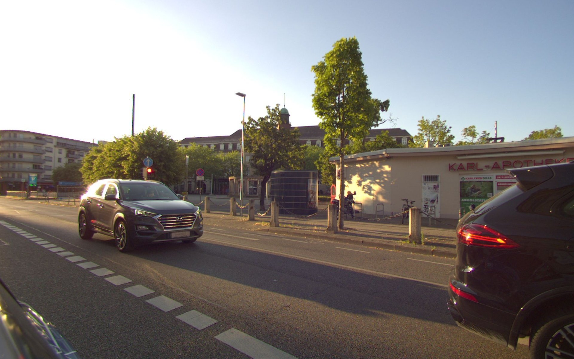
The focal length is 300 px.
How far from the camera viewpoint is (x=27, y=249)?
7.06 m

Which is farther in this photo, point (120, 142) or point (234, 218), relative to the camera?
point (120, 142)

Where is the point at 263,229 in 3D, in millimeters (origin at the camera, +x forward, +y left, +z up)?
(11875, 747, -1988)

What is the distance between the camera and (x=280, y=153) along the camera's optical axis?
71.4ft

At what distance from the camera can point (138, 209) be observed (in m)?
6.67

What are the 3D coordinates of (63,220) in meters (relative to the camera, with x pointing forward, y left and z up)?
(13.91, 10.23, -1.89)

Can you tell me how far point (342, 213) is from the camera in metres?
11.3

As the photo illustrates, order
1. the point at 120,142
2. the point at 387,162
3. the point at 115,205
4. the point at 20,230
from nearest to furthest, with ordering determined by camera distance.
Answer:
the point at 115,205 < the point at 20,230 < the point at 387,162 < the point at 120,142

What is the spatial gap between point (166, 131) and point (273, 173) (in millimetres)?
16235

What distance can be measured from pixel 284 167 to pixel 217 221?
26.1ft

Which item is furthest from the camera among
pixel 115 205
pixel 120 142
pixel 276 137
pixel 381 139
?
pixel 120 142

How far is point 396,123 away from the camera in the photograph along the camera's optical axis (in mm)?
25528

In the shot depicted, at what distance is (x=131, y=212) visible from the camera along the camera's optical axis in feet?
21.5

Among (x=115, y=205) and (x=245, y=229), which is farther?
(x=245, y=229)

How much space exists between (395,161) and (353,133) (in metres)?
8.15

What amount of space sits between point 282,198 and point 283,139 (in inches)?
185

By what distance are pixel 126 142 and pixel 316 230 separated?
2669 cm

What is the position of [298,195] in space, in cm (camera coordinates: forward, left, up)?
(1788, -94, -99)

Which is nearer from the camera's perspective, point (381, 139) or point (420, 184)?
point (420, 184)

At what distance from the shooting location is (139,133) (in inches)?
1175

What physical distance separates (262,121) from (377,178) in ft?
31.1

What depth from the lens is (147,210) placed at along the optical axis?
21.5 feet

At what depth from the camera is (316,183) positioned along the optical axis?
723 inches
